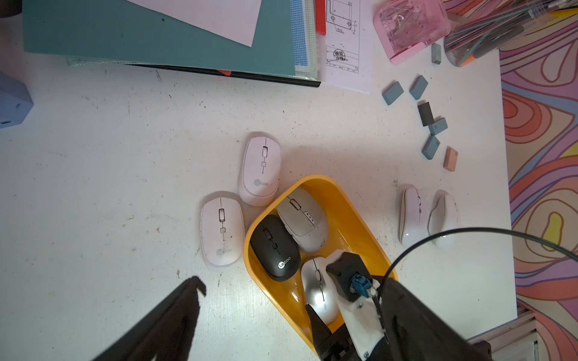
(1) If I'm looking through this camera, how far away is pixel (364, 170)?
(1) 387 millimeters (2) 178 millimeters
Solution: 1
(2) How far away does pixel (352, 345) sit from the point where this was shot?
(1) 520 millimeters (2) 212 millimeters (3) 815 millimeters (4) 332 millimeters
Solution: 2
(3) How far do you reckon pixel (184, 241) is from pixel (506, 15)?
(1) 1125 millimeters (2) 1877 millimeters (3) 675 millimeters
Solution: 3
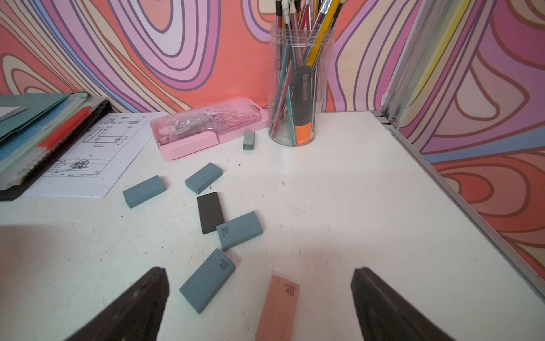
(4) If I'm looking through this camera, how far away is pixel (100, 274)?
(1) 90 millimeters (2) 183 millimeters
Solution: 2
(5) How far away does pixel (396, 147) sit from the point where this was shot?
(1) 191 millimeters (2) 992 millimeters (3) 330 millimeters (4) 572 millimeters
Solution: 3
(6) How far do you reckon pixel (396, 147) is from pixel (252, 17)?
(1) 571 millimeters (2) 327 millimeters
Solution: 2
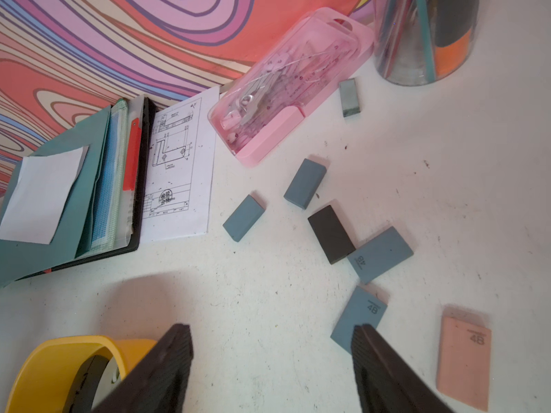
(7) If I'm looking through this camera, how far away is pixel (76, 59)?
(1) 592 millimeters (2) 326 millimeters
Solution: 2
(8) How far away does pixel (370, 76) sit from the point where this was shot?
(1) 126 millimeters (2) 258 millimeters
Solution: 2
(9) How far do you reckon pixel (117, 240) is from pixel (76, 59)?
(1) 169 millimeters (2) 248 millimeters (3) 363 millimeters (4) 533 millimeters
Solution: 2
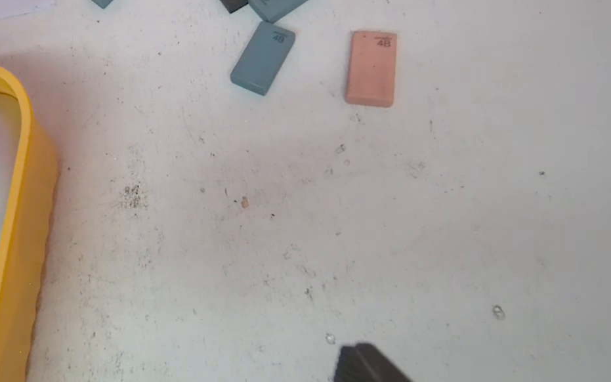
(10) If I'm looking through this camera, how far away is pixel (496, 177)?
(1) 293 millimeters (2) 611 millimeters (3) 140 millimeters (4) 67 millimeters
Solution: 1
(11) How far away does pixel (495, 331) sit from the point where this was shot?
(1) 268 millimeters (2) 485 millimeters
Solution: 1
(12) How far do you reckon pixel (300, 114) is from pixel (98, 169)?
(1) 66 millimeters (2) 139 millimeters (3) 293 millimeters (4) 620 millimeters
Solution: 2
